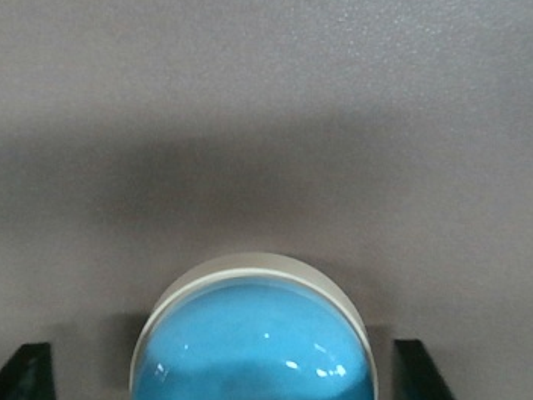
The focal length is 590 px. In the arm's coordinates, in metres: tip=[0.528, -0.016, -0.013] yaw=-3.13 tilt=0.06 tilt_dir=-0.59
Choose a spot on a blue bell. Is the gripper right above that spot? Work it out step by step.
Blue bell: pixel (252, 381)
Spot straight below the gripper: (222, 353)
Gap right in the image ≈ 0.010 m
Gap up in the image ≈ 0.010 m (measured parallel to the ground, though from here the point appears below the landing spot)
Image right, in the arm's axes = (cos(yaw), sin(yaw)) = (cos(-3.13), sin(-3.13)) = (-1.000, -0.012)
Image up, in the arm's axes = (-sin(yaw), cos(yaw)) = (0.012, -1.000)
Move = gap right × image right + gap up × image up = 0.010 × (-1.000, -0.012) + 0.010 × (0.012, -1.000) = (-0.010, -0.010) m
Target = tip + move = (0.528, -0.016) + (-0.010, -0.010) = (0.518, -0.026) m
Length of the move = √((-0.010)² + (-0.010)²) = 0.014 m
Lined up (within 0.02 m)? 0.014 < 0.02, so yes
